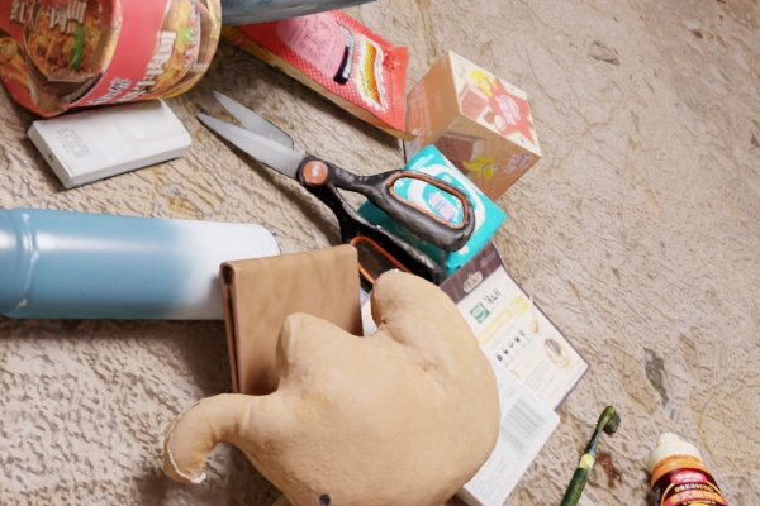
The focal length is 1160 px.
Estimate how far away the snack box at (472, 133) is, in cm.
104.9
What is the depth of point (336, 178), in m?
0.86
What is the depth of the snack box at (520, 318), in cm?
87.8
